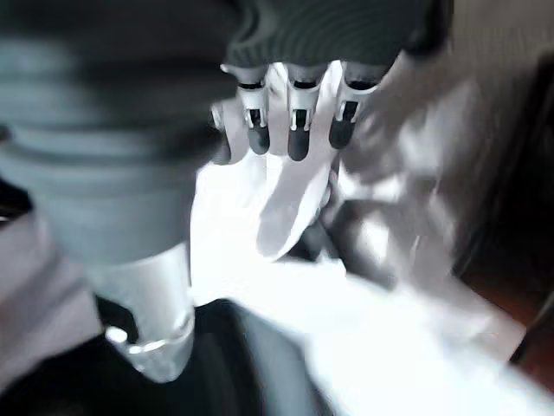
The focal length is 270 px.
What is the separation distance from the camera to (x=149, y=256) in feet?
0.227

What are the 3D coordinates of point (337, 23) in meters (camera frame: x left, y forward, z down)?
(-0.016, 0.061, -0.044)

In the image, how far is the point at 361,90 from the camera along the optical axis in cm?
11.7

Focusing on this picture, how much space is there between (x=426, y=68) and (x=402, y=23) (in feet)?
0.609

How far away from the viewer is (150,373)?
0.301 ft

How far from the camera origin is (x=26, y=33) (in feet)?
0.121

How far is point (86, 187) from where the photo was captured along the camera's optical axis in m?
0.054

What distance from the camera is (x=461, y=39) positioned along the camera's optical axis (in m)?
0.204

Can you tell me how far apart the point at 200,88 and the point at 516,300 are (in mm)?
253

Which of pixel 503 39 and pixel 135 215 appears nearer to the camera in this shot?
pixel 135 215

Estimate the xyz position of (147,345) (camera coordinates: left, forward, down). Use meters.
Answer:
(0.036, 0.084, 0.038)

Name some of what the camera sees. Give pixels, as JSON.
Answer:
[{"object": "white garment", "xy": [286, 216]}]

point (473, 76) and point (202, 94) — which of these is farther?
point (473, 76)

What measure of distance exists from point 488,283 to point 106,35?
264 millimetres

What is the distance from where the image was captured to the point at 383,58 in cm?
7.7

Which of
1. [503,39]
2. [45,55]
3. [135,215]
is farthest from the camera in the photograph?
[503,39]

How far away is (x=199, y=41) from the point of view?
49 mm
